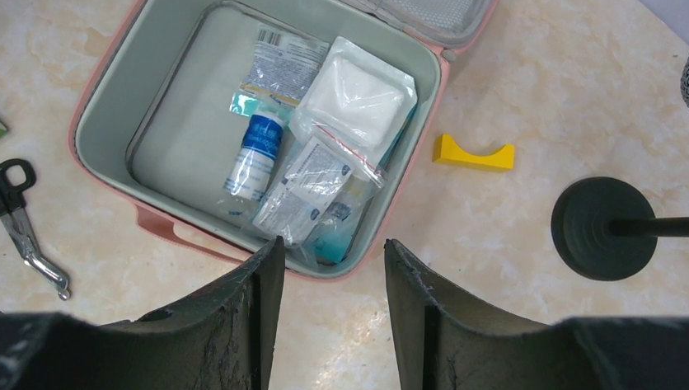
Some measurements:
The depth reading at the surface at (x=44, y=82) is 13.8 inches.
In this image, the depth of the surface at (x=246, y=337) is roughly 3.4 inches.
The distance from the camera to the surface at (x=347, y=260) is 12.0 inches.
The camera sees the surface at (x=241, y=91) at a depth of 13.7 inches.
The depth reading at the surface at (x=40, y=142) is 13.6 inches.
